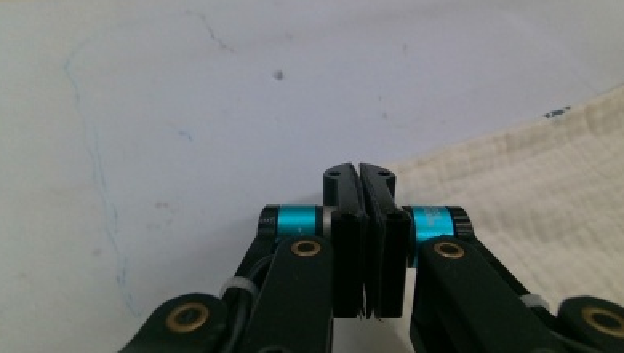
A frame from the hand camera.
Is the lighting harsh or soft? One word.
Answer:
Soft
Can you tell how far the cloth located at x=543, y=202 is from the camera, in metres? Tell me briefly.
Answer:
Estimated at 0.163 m.
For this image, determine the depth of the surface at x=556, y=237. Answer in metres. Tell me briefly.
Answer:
Looks like 0.153 m.
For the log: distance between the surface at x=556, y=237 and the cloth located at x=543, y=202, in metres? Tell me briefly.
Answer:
Roughly 0.018 m in a straight line.
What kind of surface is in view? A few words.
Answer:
White surface with faint blue marks
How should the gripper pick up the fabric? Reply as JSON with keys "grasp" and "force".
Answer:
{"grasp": "pinch the edge between the fingertips", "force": "gentle"}
